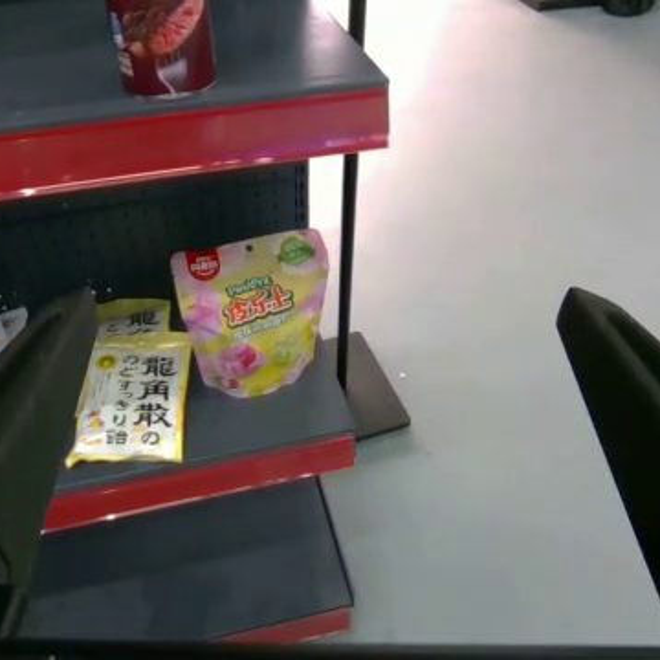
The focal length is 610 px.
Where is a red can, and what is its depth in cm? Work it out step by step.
Pixel: (160, 28)
Edge pixels: (119, 50), (212, 44)
Size in pixels = sqrt((212 - 119)^2 + (50 - 44)^2) = 93 px
True size ≈ 5.9 cm
Depth = focal length * true size / size in pixels = 610 * 5.9 / 93 = 38.7 cm
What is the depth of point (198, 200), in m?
0.824
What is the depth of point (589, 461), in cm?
127.9
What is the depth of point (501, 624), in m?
1.060
